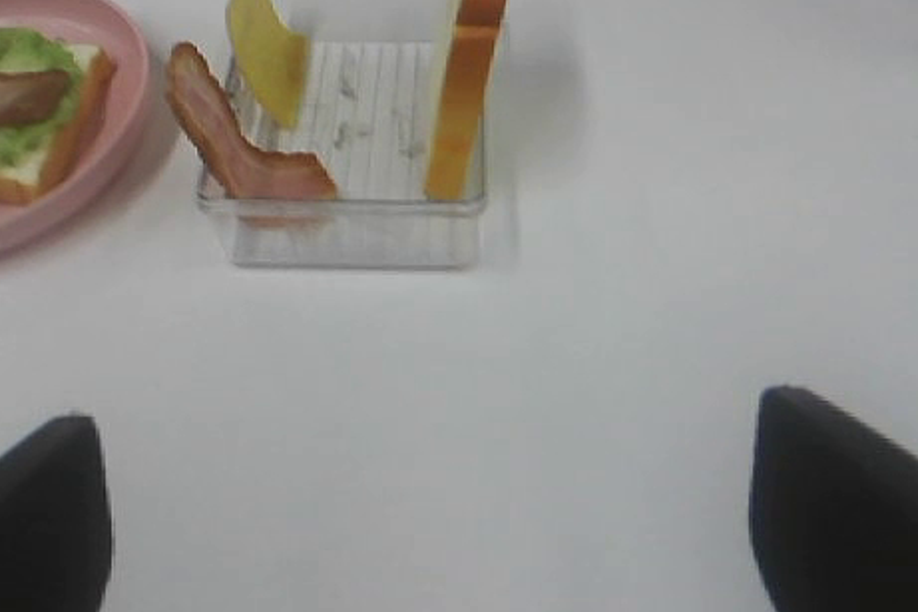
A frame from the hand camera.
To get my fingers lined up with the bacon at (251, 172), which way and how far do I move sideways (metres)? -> left: 0.069
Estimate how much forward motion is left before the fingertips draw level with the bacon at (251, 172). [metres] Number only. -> 0.342
